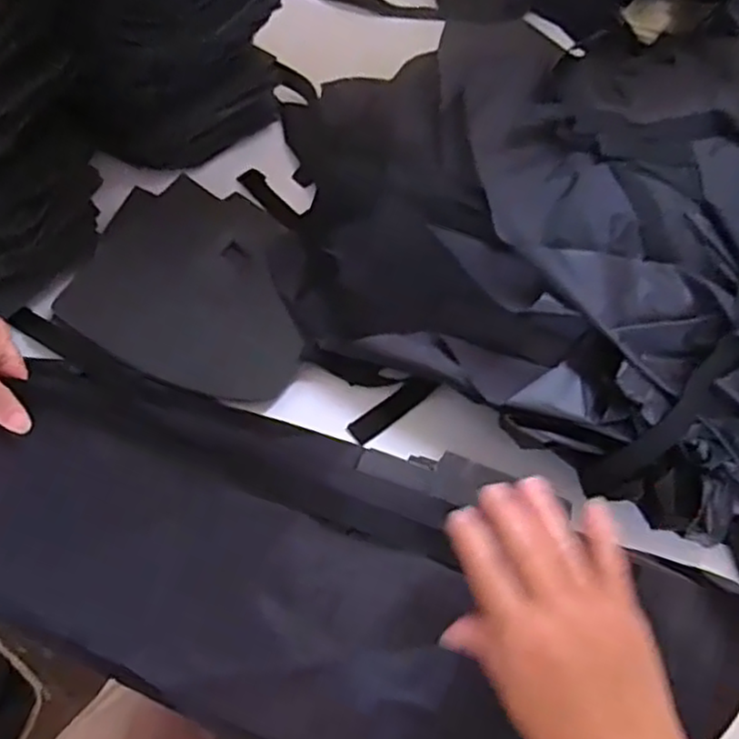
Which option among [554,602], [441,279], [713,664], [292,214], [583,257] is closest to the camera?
[554,602]

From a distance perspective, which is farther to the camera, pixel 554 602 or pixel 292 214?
pixel 292 214

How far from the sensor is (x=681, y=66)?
2.126 feet

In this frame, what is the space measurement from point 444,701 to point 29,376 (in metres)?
0.39

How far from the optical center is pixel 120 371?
54.8 centimetres

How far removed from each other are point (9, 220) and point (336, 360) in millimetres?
296

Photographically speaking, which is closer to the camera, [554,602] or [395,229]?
[554,602]

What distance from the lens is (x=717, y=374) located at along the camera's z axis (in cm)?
55.4

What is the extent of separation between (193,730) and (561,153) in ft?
1.73

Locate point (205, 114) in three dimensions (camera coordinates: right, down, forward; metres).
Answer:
(-0.158, -0.244, 0.656)

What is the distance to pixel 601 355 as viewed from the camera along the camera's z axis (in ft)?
1.76

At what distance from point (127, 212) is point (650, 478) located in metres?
0.51

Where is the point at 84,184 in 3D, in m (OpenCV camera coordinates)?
(-0.256, -0.166, 0.600)

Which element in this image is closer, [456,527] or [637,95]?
[456,527]

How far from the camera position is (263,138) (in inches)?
28.01

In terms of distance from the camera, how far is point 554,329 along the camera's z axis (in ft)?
1.80

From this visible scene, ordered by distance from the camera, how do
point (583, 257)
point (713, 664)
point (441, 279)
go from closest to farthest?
1. point (713, 664)
2. point (583, 257)
3. point (441, 279)

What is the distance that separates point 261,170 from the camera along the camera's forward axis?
696 mm

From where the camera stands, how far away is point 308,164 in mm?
705

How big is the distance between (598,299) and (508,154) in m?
0.14

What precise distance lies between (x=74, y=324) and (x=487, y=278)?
35.7cm

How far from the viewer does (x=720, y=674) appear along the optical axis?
1.326 ft

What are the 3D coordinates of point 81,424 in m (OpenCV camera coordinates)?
(-0.219, 0.041, 0.504)
